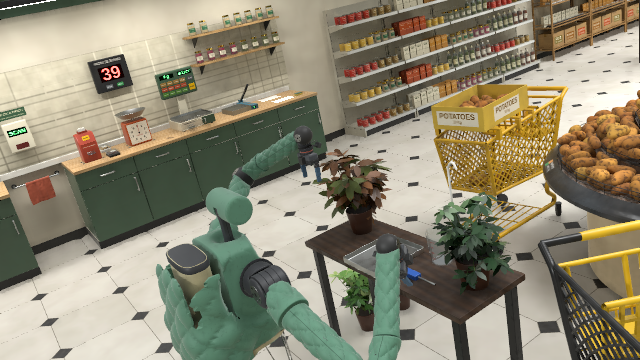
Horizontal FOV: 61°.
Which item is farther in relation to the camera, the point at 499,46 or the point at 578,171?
the point at 499,46

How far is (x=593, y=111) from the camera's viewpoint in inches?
269.54

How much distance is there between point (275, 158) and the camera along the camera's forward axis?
8.674 feet

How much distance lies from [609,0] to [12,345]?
11784 millimetres

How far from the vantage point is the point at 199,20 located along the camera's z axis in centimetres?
661.4

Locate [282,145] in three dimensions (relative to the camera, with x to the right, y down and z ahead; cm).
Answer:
(-17.7, -16.3, 256.7)

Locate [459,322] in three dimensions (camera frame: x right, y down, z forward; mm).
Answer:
(532, 544, 2076)

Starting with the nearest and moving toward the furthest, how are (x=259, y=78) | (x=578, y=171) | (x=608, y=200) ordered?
1. (x=608, y=200)
2. (x=578, y=171)
3. (x=259, y=78)

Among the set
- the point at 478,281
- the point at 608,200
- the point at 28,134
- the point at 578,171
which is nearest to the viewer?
the point at 478,281

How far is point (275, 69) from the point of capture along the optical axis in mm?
7296

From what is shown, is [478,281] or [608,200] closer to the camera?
[478,281]

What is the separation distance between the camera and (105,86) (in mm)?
6075

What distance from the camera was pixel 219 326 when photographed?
2008 millimetres

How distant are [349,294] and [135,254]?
114.52 inches

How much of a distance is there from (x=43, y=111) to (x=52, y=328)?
252.3 cm

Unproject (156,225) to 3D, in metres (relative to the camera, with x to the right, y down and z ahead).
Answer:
(-1.827, 0.508, 6.081)

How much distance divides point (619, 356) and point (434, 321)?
1.688 metres

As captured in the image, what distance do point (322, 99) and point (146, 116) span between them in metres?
2.533

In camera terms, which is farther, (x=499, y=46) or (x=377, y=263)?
(x=499, y=46)

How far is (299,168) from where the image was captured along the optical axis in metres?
7.018

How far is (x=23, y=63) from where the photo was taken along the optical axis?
5655 mm

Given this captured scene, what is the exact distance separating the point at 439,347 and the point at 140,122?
4152 millimetres

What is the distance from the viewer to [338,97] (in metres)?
7.968
